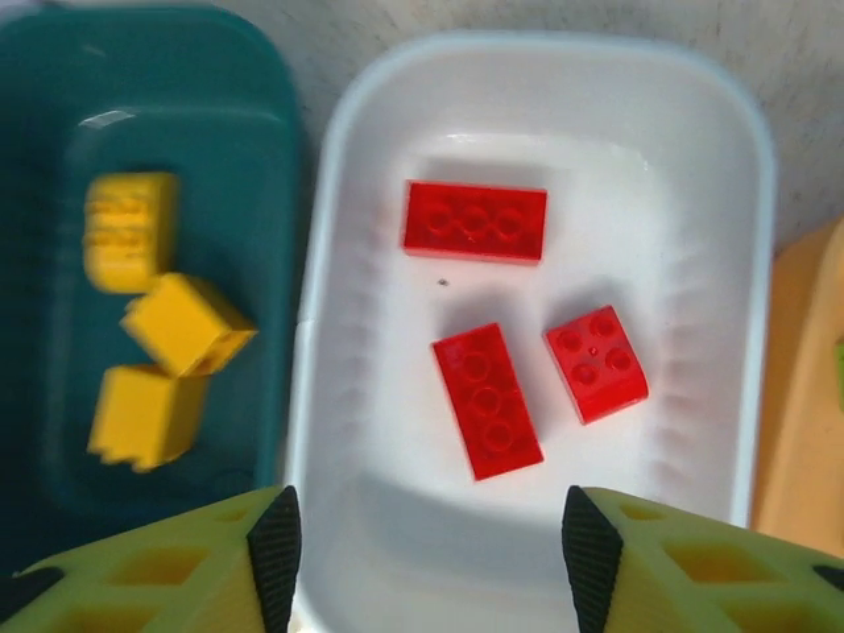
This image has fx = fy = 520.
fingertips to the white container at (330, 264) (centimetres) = 12.9
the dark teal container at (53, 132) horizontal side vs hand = left
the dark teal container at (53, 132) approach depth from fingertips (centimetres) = 20.6
